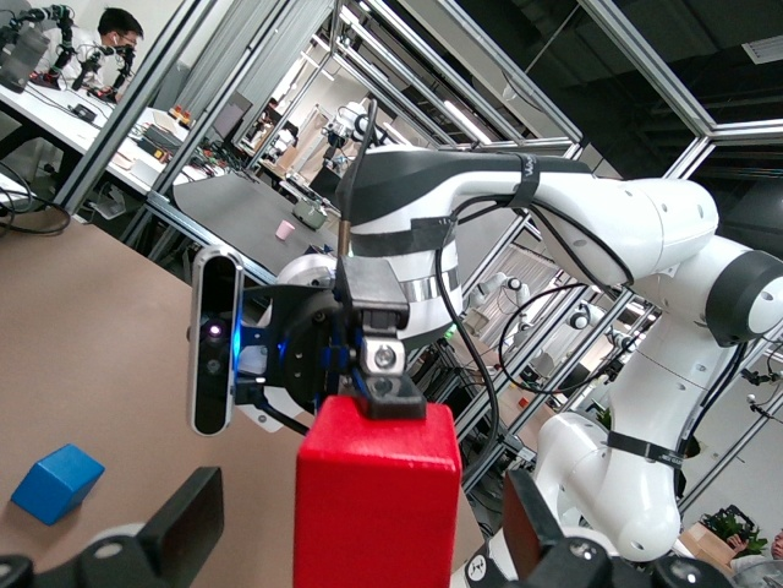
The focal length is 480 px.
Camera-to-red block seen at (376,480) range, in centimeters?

Approximately 14.1 cm

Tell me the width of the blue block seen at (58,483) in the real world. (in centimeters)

Approximately 6.3 cm

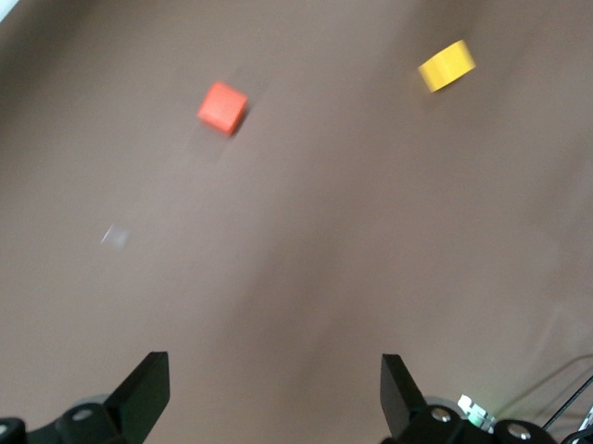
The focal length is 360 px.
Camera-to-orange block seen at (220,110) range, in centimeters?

Approximately 50.2 cm

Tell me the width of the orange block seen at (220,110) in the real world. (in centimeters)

Approximately 5.6 cm

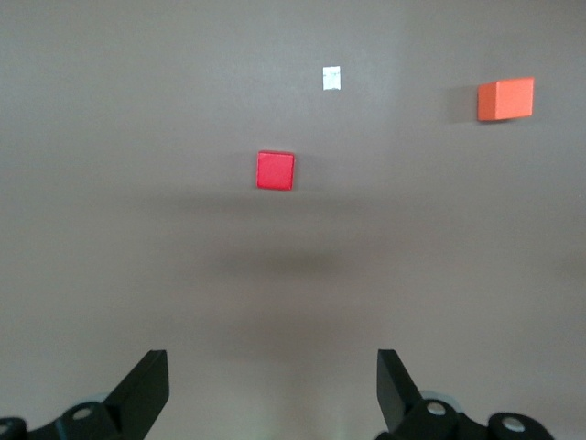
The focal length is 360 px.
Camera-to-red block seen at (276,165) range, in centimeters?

Approximately 47.9 cm

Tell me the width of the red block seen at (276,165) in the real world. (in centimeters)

Approximately 4.8 cm

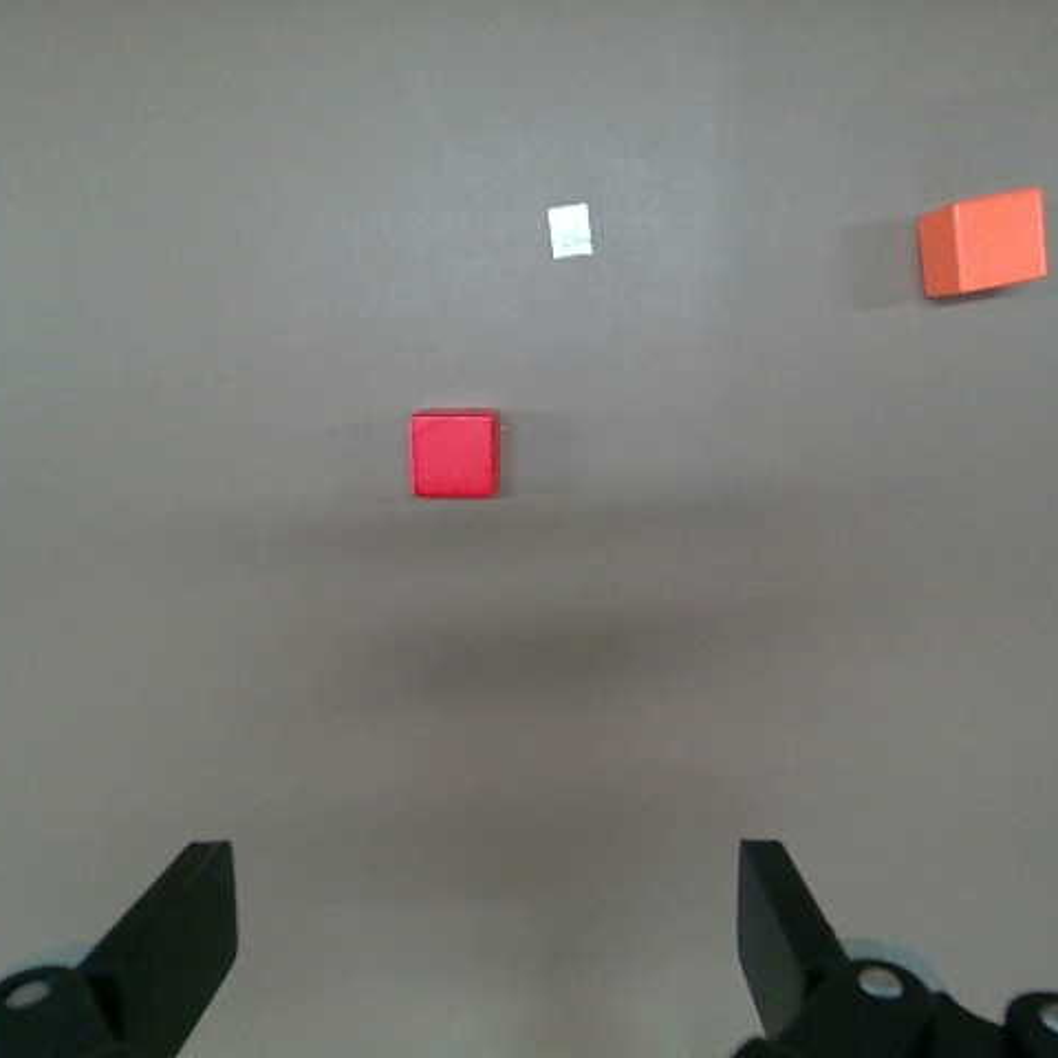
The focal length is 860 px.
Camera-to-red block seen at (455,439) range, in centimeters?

Approximately 49.7 cm

